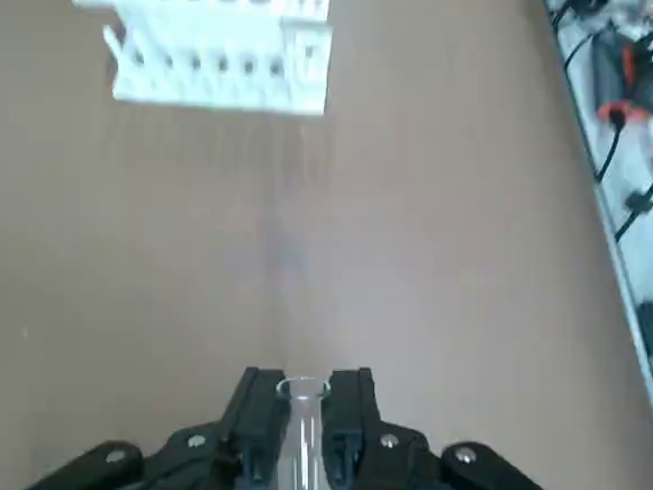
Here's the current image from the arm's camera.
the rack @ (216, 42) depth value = 44.2 centimetres
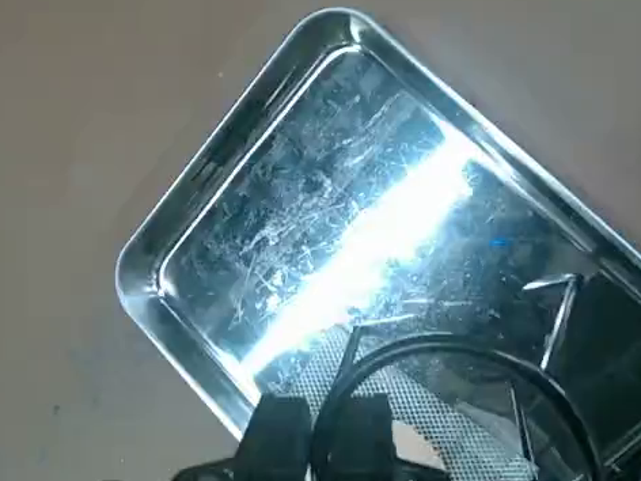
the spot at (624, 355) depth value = 23.1 centimetres
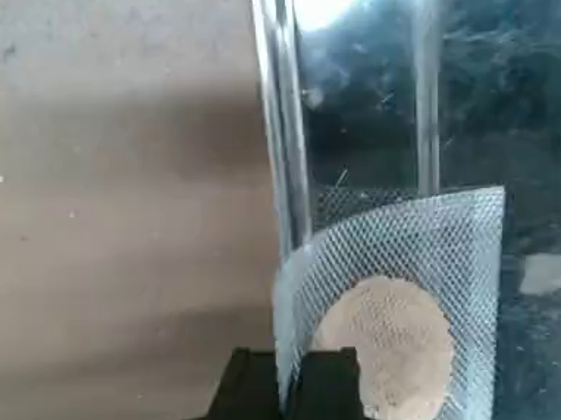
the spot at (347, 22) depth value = 18.4 centimetres
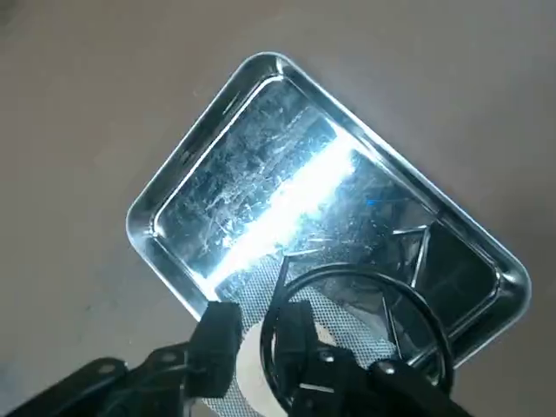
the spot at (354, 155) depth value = 25.7 centimetres
